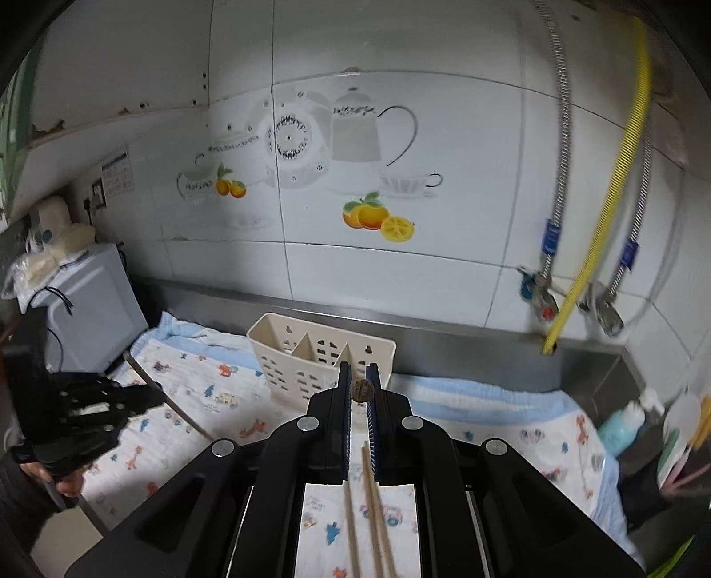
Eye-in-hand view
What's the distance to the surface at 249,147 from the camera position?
Approximately 34.3 cm.

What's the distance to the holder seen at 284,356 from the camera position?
Approximately 32.9 cm.

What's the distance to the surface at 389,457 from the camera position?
Approximately 7.0 cm.

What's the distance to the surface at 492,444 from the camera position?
Approximately 6.5 cm.

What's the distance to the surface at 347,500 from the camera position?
Approximately 28.7 cm.

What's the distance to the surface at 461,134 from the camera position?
Approximately 26.9 cm.

